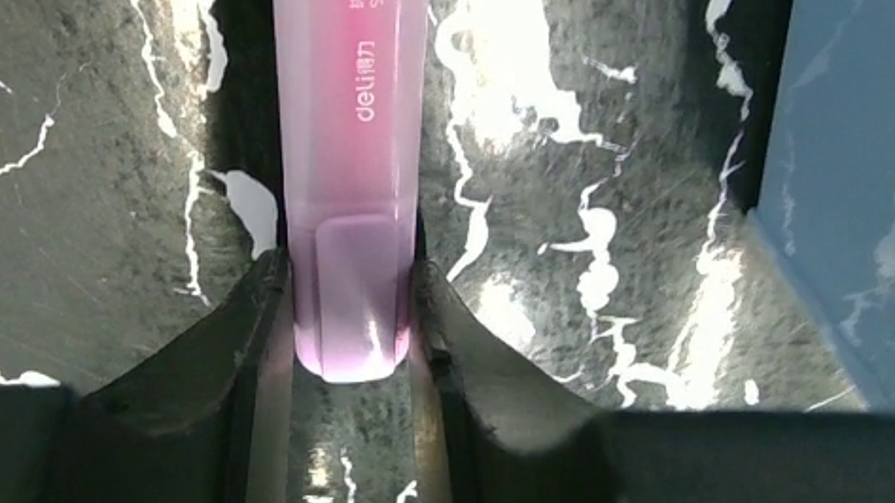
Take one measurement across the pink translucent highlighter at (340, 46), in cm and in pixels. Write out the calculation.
Real size ≈ 2.2 cm
Opposite edges: (277, 46), (424, 46)
Size in pixels = 424 - 277 = 147 px
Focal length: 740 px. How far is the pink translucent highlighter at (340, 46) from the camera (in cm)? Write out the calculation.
Depth = focal length × real size / size in pixels = 740 × 2.2 / 147 = 11.1 cm
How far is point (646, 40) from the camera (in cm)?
12.8
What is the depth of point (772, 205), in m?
0.149
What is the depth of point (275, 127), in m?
0.134
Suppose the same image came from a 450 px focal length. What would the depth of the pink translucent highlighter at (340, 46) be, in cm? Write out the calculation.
Depth = focal length × real size / size in pixels = 450 × 2.2 / 147 = 6.7 cm
